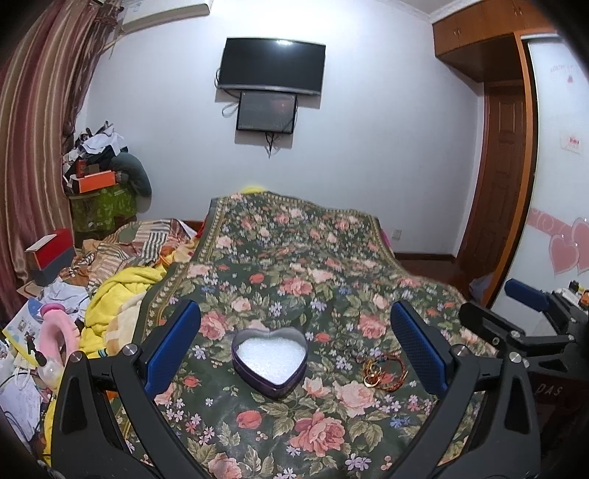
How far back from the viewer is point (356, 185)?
1706 mm

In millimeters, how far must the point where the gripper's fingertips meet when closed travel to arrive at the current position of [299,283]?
299

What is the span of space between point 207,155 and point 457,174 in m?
2.244

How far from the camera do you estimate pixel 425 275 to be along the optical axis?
5.793ft

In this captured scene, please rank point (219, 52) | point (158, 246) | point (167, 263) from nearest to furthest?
point (167, 263), point (158, 246), point (219, 52)

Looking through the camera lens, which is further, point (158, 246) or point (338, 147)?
point (338, 147)

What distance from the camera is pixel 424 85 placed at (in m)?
1.397

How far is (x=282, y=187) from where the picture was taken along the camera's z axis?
166.0 cm

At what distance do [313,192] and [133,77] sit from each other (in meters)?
1.832

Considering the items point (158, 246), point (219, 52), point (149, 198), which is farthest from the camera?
point (149, 198)

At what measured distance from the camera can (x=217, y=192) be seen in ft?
5.292

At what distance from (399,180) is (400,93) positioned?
75.5 cm

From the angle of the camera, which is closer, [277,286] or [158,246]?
[277,286]

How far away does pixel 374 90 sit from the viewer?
1414mm

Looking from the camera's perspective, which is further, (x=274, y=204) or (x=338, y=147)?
(x=338, y=147)

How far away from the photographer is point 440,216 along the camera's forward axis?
190.0 centimetres

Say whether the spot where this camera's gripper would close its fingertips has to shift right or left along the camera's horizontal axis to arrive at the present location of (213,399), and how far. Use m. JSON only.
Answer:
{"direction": "left", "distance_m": 0.095}

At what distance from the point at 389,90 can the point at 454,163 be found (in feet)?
3.086

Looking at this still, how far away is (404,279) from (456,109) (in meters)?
2.115

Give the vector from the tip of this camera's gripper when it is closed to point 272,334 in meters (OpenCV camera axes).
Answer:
(-0.031, 0.099, 0.164)

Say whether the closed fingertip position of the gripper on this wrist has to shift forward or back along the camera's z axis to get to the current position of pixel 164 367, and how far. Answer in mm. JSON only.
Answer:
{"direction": "back", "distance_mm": 61}

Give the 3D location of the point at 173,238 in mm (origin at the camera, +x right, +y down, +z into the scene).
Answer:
(-594, 6, 988)

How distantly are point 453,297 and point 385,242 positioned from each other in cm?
57.7

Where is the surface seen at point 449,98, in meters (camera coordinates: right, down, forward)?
(1.443, -1.304, 1.443)

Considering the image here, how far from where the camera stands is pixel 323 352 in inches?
11.98

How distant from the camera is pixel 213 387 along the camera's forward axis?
21.5cm

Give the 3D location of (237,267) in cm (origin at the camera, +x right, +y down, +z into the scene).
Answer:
(-12.3, 6.3, 46.8)
